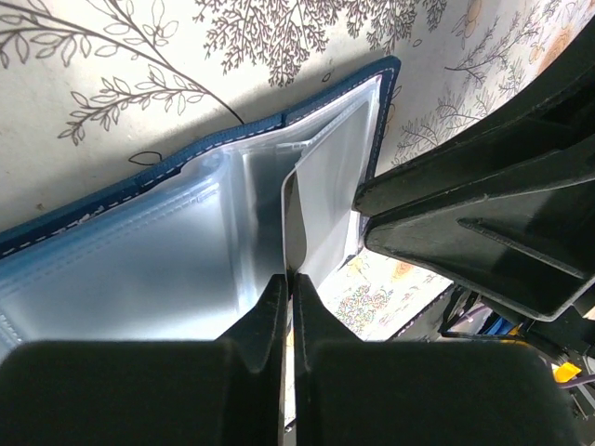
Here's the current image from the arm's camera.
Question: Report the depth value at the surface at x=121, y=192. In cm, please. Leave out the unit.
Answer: 9.6

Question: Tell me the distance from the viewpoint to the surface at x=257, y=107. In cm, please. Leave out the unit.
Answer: 11.5

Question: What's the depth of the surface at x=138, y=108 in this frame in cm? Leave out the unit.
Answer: 9.1

